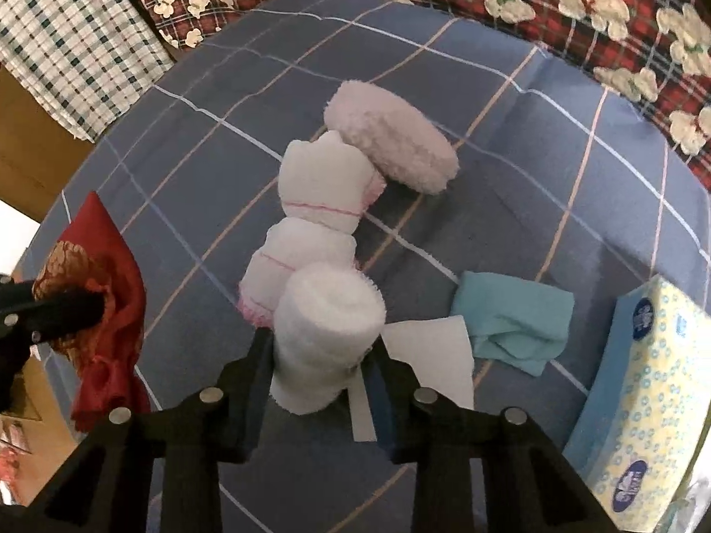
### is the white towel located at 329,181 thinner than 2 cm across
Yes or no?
no

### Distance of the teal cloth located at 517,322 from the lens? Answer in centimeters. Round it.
13

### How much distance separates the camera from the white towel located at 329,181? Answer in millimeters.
134

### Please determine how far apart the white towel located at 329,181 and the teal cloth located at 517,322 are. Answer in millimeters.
116

